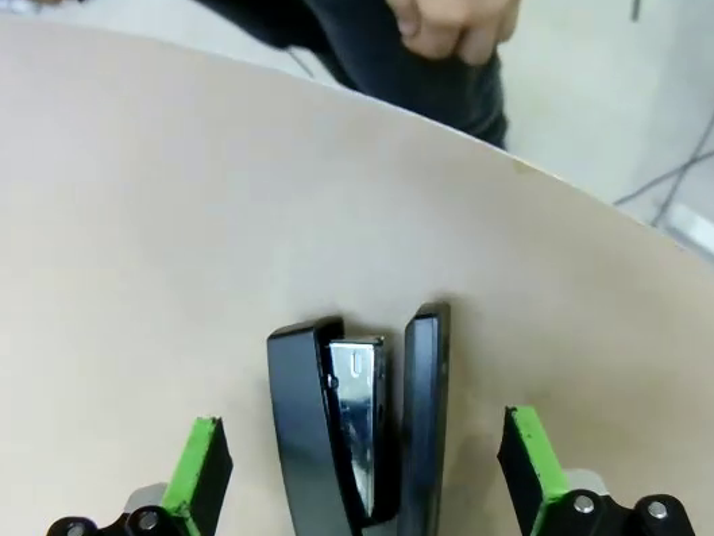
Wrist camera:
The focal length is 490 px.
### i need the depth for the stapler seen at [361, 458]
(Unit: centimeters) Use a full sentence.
From the viewpoint of this photo, the stapler seen at [361, 458] is 13.8 centimeters away.

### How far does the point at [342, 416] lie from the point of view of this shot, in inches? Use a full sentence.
Measured from the camera, the point at [342, 416] is 5.5 inches away.

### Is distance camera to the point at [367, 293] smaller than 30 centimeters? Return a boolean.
true

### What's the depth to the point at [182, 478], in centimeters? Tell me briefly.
The point at [182, 478] sits 10.3 centimeters from the camera.

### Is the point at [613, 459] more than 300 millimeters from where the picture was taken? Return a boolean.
false

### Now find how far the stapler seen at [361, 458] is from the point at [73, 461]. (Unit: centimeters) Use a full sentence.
The direct distance between the point at [73, 461] and the stapler seen at [361, 458] works out to 15.2 centimeters.

